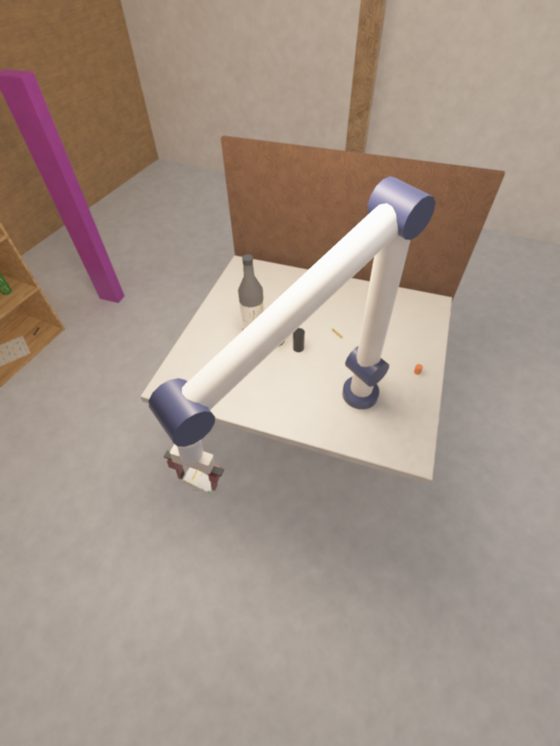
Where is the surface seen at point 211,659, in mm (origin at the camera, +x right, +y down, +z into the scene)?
(-244, 1016, 1437)

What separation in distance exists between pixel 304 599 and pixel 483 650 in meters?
0.65

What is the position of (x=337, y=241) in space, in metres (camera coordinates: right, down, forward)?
(0.210, -0.477, 1.470)

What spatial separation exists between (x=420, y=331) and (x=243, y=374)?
0.87 m

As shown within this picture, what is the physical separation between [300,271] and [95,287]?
5.251 feet

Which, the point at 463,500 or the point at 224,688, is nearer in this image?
the point at 224,688

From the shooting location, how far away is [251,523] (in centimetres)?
173.2

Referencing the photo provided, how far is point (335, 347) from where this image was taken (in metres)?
1.32

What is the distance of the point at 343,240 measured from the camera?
70.7 centimetres

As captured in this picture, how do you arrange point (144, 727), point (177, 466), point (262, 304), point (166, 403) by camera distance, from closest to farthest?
point (166, 403), point (177, 466), point (262, 304), point (144, 727)

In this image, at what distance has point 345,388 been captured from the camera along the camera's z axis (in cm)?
117.3

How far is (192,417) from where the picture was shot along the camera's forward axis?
64.6 cm

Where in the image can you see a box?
(197, 481)

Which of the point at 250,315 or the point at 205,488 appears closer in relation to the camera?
the point at 205,488

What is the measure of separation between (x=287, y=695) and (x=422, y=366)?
119.3 centimetres

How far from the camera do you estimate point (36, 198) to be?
2924 millimetres

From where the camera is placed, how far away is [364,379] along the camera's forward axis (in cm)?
105.9

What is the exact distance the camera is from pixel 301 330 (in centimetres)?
126.6
